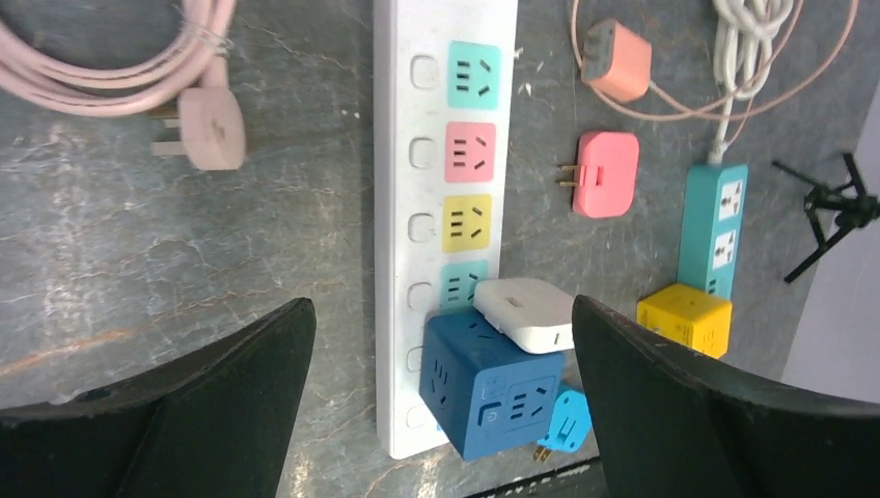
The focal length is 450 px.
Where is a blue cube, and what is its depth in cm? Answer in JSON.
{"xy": [490, 384], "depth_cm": 22.9}
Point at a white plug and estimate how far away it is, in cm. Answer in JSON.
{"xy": [209, 121], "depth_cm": 18.7}
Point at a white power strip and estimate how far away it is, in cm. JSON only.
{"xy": [444, 40], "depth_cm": 23.6}
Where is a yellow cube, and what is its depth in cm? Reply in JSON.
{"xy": [686, 313], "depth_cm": 40.1}
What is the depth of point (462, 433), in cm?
23.6
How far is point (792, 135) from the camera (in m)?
0.509
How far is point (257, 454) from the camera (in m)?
0.102
